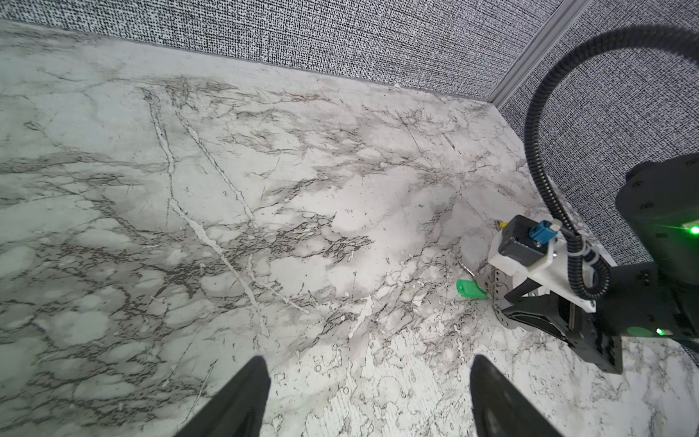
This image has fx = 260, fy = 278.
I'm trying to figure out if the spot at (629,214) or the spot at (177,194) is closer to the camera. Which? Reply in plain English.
In this photo, of the spot at (629,214) and the spot at (177,194), the one closer to the camera is the spot at (629,214).
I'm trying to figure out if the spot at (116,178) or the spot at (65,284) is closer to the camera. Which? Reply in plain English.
In this photo, of the spot at (116,178) and the spot at (65,284), the one closer to the camera is the spot at (65,284).
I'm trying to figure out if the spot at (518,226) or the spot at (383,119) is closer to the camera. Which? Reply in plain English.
In this photo, of the spot at (518,226) and the spot at (383,119), the one closer to the camera is the spot at (518,226).
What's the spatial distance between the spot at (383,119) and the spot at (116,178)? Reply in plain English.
As the crow flies, the spot at (383,119) to the spot at (116,178) is 15.0 in.
